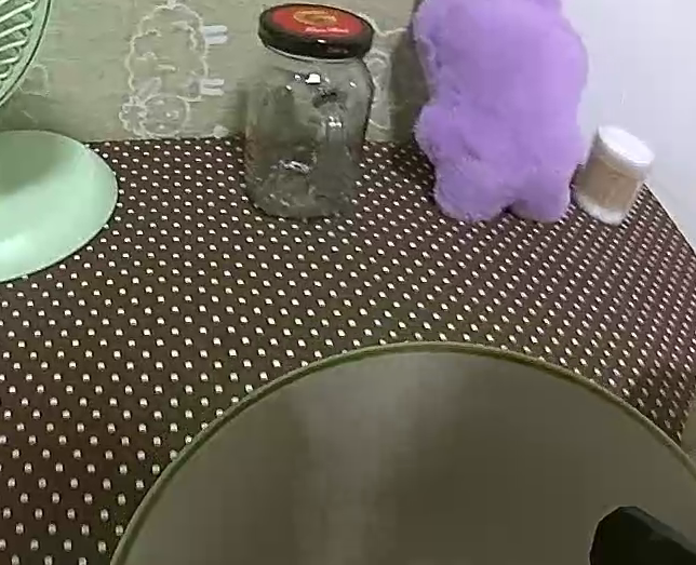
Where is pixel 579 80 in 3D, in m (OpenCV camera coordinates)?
(0.179, -0.158, 0.471)

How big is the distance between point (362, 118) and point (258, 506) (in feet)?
1.104

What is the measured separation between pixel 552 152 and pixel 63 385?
36.6 cm

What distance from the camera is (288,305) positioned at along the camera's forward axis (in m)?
0.396

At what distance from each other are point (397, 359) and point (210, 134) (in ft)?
1.480

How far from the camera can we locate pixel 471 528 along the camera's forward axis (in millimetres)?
128

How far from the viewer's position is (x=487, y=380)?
0.127 m

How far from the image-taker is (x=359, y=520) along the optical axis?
12.1 centimetres

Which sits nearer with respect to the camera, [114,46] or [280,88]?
[280,88]

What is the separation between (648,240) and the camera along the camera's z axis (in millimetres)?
542

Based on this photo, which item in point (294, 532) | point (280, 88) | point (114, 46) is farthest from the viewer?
point (114, 46)

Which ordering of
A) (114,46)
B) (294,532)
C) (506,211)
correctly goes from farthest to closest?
(506,211), (114,46), (294,532)

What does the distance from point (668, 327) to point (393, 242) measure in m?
0.217

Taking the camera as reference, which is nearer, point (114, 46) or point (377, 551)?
point (377, 551)

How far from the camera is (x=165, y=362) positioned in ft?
1.138

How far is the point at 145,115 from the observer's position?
1.668 ft

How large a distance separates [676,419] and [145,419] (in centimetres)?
32.7

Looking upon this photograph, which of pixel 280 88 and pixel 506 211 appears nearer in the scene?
pixel 280 88

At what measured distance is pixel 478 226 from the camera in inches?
19.47

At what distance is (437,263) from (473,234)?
5.3 cm

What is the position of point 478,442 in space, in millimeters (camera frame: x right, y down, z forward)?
(26, 31, 128)

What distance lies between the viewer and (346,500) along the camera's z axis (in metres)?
0.120

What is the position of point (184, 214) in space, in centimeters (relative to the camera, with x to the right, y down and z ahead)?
(-11.0, -4.8, 44.5)
